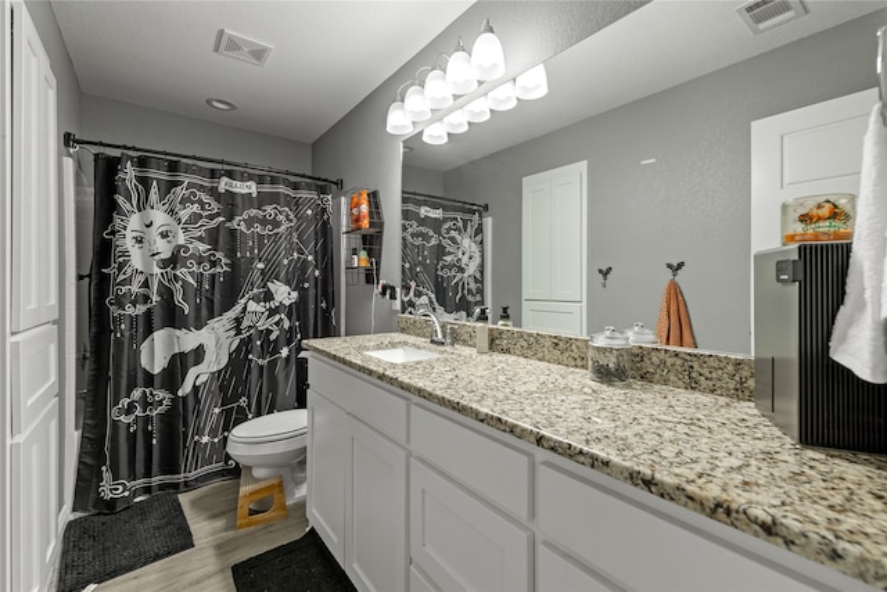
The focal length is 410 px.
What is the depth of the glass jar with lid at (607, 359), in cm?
115.8
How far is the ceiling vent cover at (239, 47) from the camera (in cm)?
206.1
